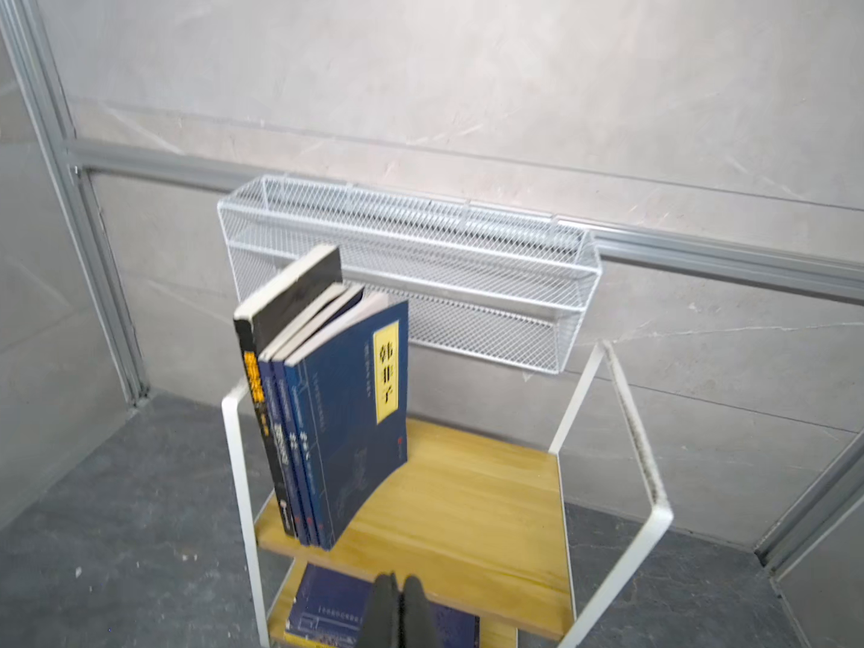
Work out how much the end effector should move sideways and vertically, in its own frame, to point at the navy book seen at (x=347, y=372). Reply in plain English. Move the gripper 5 centimeters to the left and 6 centimeters down.
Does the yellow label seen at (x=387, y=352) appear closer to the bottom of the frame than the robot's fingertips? No.
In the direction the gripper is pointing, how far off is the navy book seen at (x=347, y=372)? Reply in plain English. Approx. 22 centimeters.
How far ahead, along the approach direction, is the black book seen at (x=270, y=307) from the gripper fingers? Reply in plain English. 21 centimeters forward.
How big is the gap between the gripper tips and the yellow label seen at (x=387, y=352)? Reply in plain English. Around 27 centimeters, I'd say.
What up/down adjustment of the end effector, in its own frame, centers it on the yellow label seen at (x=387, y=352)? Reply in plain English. The gripper should go 6 centimeters down.
